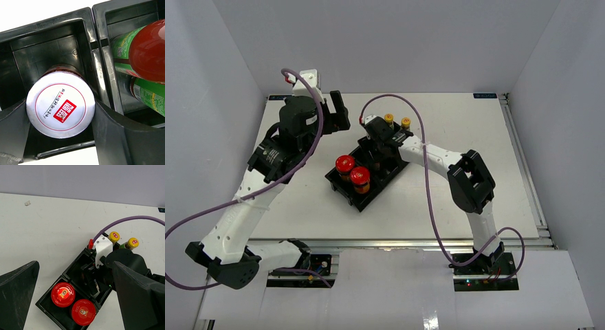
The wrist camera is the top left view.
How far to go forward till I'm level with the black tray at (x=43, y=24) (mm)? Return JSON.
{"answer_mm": 38}
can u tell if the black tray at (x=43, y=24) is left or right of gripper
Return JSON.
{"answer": "left"}
